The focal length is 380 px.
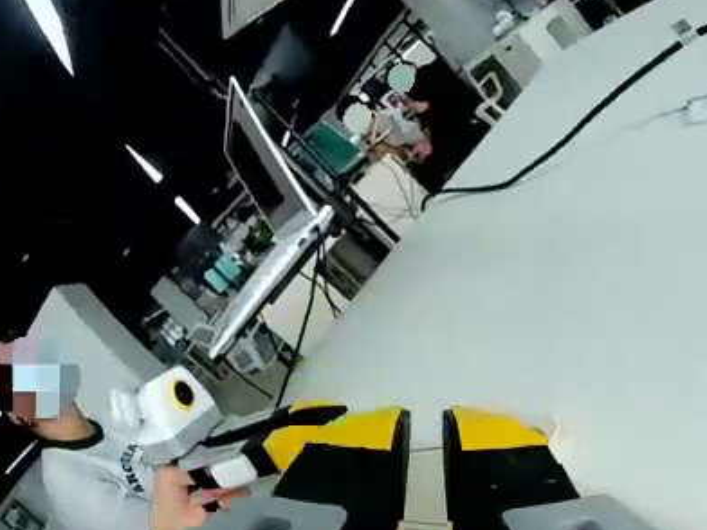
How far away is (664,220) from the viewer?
0.163m

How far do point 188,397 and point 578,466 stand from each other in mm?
267

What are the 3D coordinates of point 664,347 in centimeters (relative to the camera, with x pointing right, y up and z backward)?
(13.0, -3.9, -12.0)

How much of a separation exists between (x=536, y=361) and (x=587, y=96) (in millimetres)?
393

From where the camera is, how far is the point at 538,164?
0.344 metres

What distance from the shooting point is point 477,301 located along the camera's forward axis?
28.1 centimetres

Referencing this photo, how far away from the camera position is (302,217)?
51.4 centimetres

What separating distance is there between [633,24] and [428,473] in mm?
738

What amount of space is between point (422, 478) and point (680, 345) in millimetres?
150

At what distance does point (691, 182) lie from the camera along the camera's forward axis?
0.516ft

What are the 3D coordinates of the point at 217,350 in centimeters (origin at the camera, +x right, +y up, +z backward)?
(-17.4, -10.8, -45.2)

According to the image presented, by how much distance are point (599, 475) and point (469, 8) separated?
214.17 inches

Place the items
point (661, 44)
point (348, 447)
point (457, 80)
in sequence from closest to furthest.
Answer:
point (348, 447) → point (661, 44) → point (457, 80)

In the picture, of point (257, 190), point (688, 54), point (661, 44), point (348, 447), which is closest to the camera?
point (348, 447)

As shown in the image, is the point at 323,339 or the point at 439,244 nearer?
the point at 439,244

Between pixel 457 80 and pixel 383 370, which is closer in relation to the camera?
pixel 383 370

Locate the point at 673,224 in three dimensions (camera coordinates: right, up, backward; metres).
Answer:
(0.175, 0.020, -0.155)

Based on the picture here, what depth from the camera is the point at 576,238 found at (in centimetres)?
22.9

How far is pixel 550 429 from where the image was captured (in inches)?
5.74

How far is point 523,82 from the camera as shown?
8.589ft

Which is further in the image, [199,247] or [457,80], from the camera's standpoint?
[199,247]

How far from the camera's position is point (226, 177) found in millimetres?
4670

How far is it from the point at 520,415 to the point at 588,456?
51 millimetres
